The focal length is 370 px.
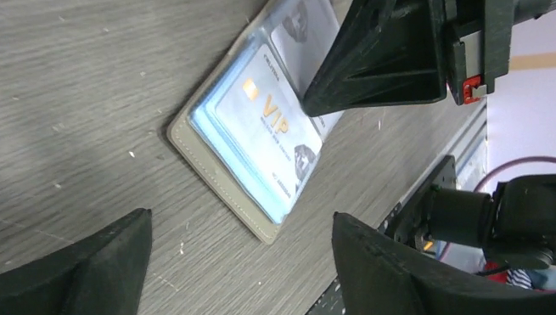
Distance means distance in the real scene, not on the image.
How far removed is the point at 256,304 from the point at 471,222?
0.278m

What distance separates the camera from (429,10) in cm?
16.4

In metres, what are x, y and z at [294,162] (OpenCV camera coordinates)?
(0.010, 0.003, 0.234)

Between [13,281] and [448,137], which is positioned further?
[448,137]

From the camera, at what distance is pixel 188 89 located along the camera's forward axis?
0.184 metres

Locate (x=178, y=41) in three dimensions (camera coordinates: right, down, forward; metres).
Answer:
(-0.049, -0.057, 0.178)

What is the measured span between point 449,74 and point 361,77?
43mm

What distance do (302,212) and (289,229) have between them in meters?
0.018

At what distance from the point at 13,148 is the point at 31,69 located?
0.098ft

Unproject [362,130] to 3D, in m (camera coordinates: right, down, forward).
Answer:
(0.074, -0.023, 0.330)

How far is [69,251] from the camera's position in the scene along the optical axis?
9.3 centimetres

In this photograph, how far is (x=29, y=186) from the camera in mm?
130

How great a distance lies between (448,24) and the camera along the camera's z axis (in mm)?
170

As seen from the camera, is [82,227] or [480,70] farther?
[480,70]

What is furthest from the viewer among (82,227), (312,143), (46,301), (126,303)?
(312,143)

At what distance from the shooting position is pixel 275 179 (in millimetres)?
220

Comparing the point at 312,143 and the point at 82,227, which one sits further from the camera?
the point at 312,143

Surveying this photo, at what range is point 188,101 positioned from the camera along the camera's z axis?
0.600 ft

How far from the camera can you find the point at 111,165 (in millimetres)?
155

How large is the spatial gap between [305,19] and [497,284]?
7.65 inches

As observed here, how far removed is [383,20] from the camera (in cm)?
17.1

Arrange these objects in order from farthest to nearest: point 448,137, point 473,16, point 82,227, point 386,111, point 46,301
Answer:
point 448,137 → point 386,111 → point 473,16 → point 82,227 → point 46,301
